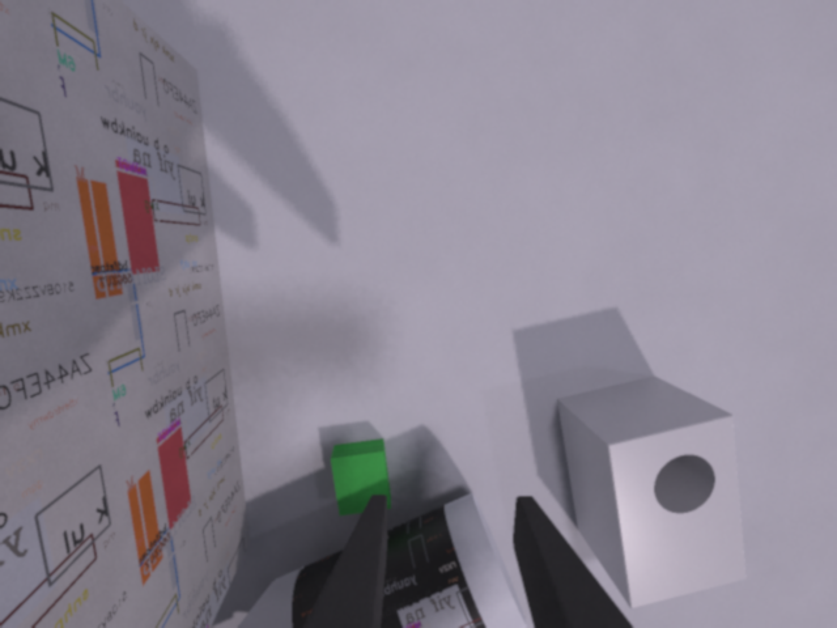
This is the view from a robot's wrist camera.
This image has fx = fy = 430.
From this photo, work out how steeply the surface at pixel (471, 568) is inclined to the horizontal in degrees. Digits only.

40

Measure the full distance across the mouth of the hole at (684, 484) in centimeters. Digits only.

3

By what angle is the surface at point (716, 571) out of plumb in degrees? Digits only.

90

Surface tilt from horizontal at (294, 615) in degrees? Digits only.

60

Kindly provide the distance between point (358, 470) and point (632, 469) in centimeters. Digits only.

12

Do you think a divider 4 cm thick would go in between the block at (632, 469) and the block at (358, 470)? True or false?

True

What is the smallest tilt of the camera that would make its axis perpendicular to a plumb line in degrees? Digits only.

80

